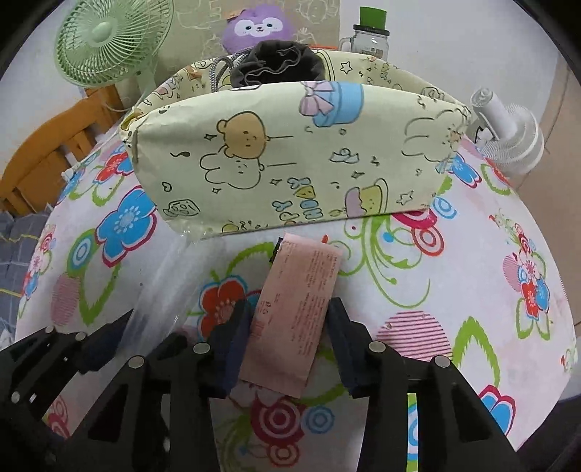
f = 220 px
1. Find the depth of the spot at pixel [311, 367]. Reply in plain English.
The range from the camera to the spot at pixel [311, 367] is 0.11 m.
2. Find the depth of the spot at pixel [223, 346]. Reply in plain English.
The range from the camera to the spot at pixel [223, 346] is 0.08 m.
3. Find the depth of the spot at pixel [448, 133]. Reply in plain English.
The range from the camera to the spot at pixel [448, 133] is 0.09 m.
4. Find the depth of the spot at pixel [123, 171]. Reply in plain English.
The range from the camera to the spot at pixel [123, 171] is 0.22 m.
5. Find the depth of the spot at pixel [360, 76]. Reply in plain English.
The range from the camera to the spot at pixel [360, 76] is 0.18 m.
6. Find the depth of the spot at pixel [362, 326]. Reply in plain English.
The range from the camera to the spot at pixel [362, 326] is 0.09 m.
